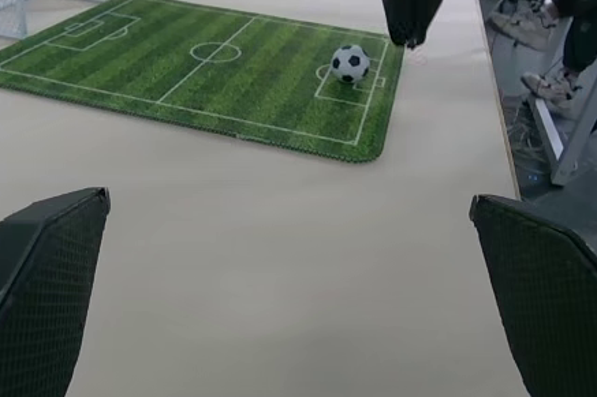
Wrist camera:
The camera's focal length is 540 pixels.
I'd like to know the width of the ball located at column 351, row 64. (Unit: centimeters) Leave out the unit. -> 2.1
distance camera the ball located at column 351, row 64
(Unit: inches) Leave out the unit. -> 12.0
